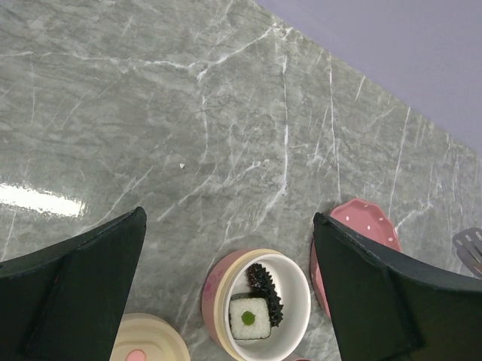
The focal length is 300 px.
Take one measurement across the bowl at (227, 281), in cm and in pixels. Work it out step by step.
Physical size ≈ 12.1 cm
Edges: (202, 304), (310, 304)
Size in the image = 310 − 202 = 108 px
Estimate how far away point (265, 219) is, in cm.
38.2
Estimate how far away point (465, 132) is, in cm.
69.4
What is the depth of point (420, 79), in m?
0.546
